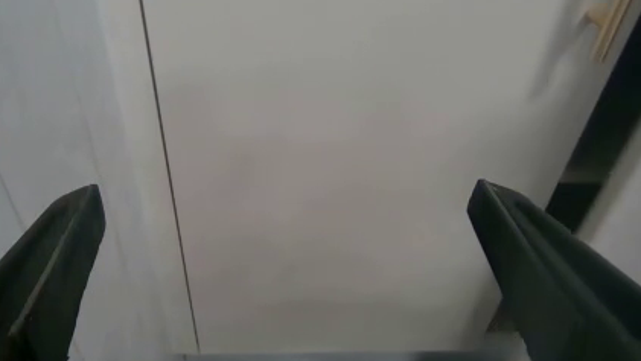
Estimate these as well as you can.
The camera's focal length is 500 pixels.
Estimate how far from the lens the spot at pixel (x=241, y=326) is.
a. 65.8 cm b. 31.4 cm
a. 65.8 cm
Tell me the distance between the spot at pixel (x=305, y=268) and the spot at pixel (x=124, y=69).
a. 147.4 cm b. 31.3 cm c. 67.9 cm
b. 31.3 cm
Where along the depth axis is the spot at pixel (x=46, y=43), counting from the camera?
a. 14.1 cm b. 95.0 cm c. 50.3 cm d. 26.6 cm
d. 26.6 cm
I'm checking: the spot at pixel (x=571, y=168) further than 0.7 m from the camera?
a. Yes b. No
b. No
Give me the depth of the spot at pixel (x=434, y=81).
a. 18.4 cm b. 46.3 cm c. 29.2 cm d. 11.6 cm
b. 46.3 cm
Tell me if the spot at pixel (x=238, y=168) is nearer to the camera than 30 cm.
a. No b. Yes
a. No
